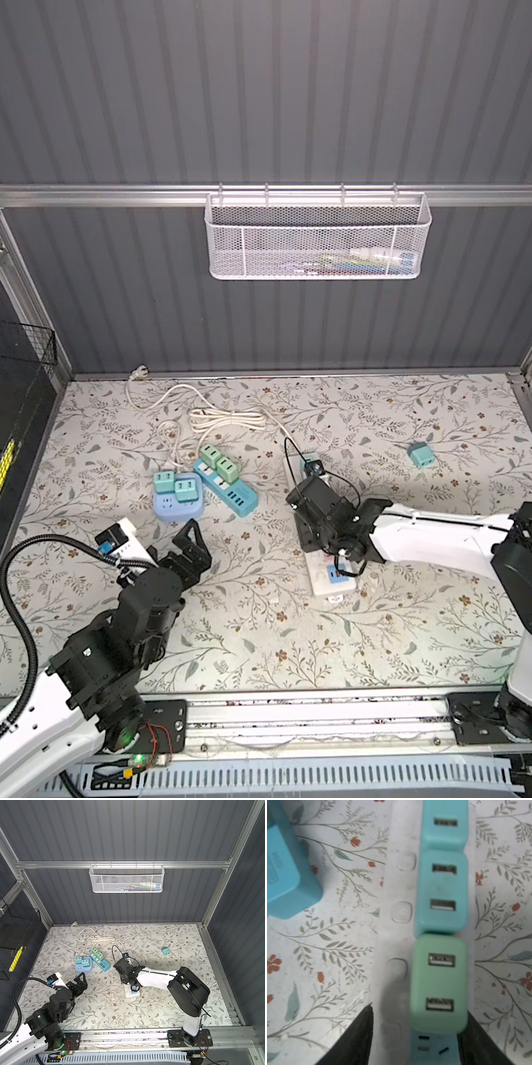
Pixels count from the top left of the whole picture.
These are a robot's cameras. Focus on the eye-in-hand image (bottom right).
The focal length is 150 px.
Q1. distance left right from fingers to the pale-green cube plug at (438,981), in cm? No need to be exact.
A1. 1 cm to the right

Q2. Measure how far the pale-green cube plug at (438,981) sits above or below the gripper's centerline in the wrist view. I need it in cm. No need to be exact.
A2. 4 cm up

